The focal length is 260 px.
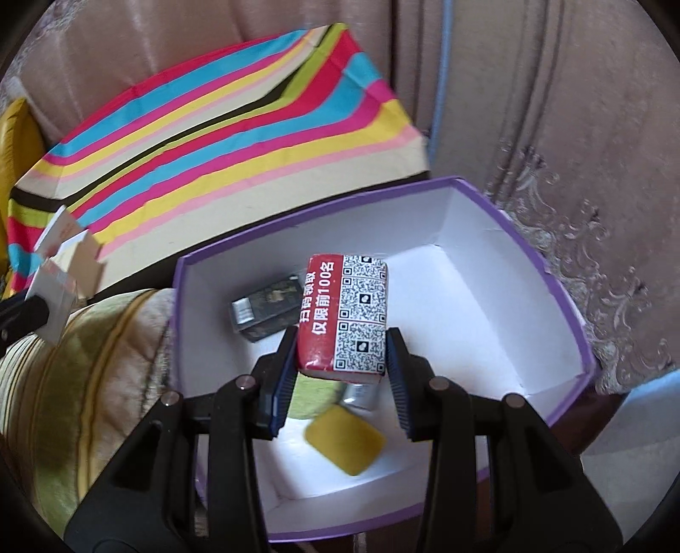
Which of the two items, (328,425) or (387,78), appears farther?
(387,78)

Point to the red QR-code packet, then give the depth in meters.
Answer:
[344, 315], 0.111 meters

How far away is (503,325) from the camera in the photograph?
0.817 ft

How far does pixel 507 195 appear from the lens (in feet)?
2.669

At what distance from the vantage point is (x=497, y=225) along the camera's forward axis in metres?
0.225

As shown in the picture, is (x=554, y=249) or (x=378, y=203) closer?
(x=378, y=203)

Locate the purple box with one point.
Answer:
[565, 298]

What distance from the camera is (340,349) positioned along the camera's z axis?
0.103 m

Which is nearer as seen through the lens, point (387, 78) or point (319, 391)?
point (319, 391)

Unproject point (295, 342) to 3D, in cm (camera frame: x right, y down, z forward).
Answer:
(-2.0, 3.2, 10.6)

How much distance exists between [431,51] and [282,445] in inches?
30.36

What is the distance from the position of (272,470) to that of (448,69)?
838 mm

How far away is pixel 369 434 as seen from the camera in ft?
0.641

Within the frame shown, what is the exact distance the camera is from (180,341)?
0.563 ft

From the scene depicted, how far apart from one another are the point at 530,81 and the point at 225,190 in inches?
34.10

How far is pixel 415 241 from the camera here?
12.65 inches

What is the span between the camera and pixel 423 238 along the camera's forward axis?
321 mm

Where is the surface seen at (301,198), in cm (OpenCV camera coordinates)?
(-4.1, -6.7, 25.2)

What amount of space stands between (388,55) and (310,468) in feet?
2.448
